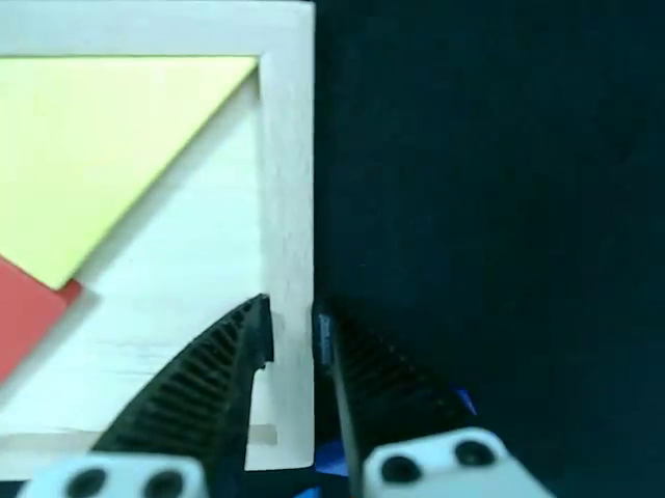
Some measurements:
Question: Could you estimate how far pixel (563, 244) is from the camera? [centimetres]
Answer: That's 12.2 cm.

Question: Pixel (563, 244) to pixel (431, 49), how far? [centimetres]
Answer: Looks like 6.1 cm.

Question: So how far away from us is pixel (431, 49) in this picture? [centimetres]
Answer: 10.0 cm.

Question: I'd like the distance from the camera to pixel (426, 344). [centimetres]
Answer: Depth: 13.2 cm.

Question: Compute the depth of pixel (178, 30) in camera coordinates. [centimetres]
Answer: 9.6 cm, roughly.

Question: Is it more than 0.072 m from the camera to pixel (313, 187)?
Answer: yes

